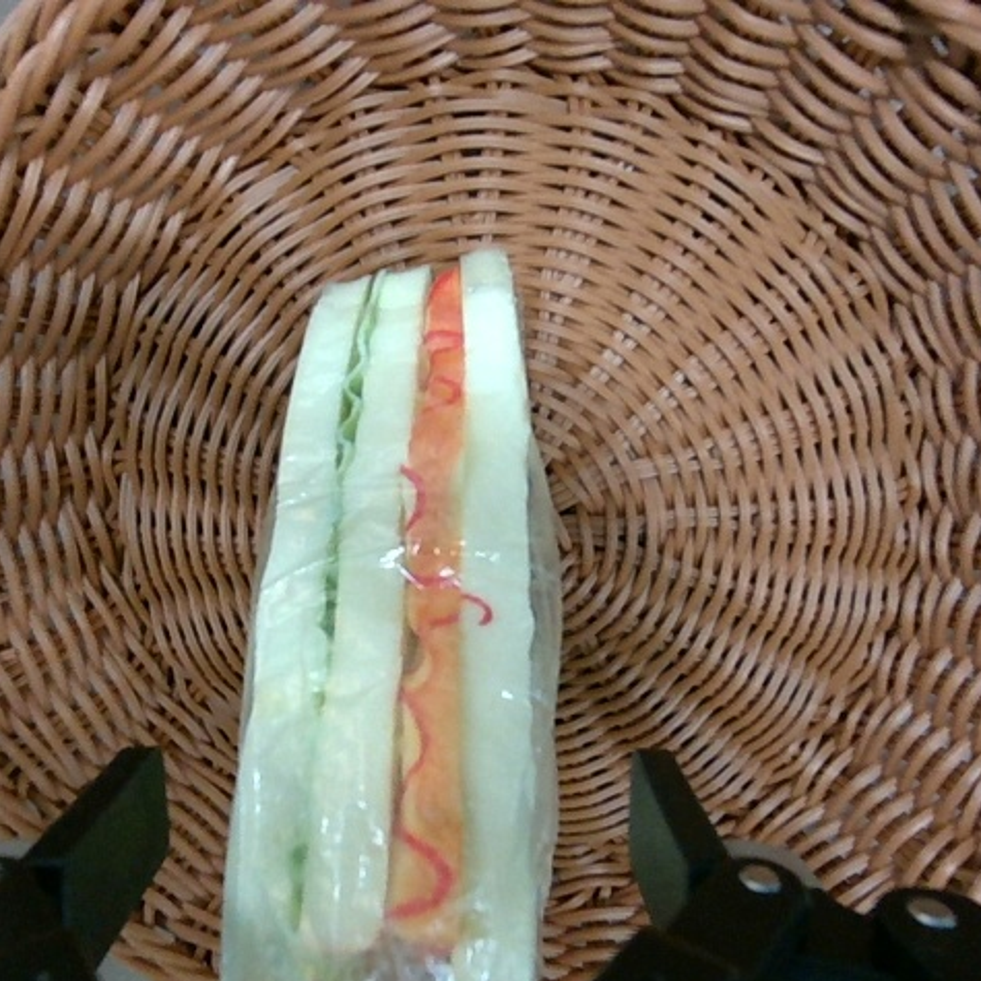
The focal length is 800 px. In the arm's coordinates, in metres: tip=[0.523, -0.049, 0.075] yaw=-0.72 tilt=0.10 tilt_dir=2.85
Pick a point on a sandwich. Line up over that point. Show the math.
Sandwich: pixel (397, 682)
Spot straight below the gripper: (404, 762)
Error right in the picture ≈ 0.003 m
Error up in the picture ≈ 0.028 m
Picture right, in the arm's axes = (cos(yaw), sin(yaw)) = (cos(-0.72), sin(-0.72)) = (0.752, -0.659)
Picture up, in the arm's axes = (-sin(yaw), cos(yaw)) = (0.659, 0.752)
Move = error right × picture right + error up × picture up = 0.003 × (0.752, -0.659) + 0.028 × (0.659, 0.752) = (0.021, 0.019) m
Goal = tip + move = (0.523, -0.049) + (0.021, 0.019) = (0.544, -0.030) m
Length of the move = √(0.021² + 0.019²) = 0.028 m
Lined up before moving (within 0.02 m)? 0.028 ≥ 0.02, so no
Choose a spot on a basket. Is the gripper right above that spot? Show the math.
Basket: pixel (789, 414)
Spot straight below the gripper: (404, 762)
Error right in the picture ≈ 0.089 m
Error up in the picture ≈ 0.065 m
Picture right, in the arm's axes = (cos(yaw), sin(yaw)) = (cos(-0.72), sin(-0.72)) = (0.752, -0.659)
Picture up, in the arm's axes = (-sin(yaw), cos(yaw)) = (0.659, 0.752)
Move = error right × picture right + error up × picture up = 0.089 × (0.752, -0.659) + 0.065 × (0.659, 0.752) = (0.110, -0.010) m
Goal = tip + move = (0.523, -0.049) + (0.110, -0.010) = (0.633, -0.059) m
Length of the move = √(0.110² + (-0.010)²) = 0.110 m
Lined up (within 0.02 m)? 0.110 ≥ 0.02, so no
